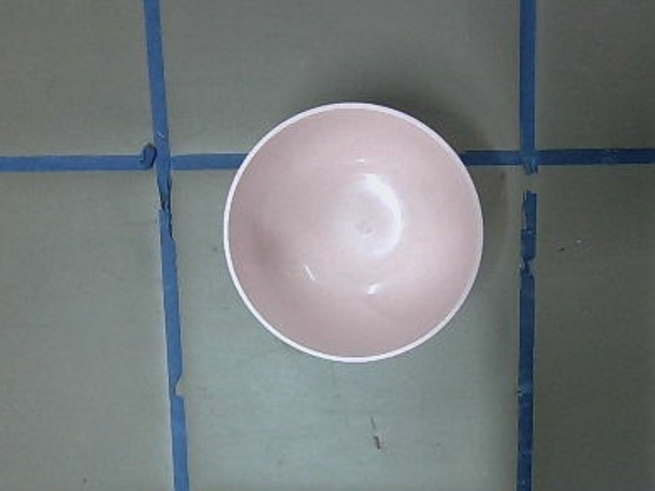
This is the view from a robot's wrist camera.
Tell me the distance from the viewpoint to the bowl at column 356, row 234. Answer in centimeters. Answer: Roughly 50 centimeters from the viewpoint.
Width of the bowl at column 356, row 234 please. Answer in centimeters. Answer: 15 centimeters wide.
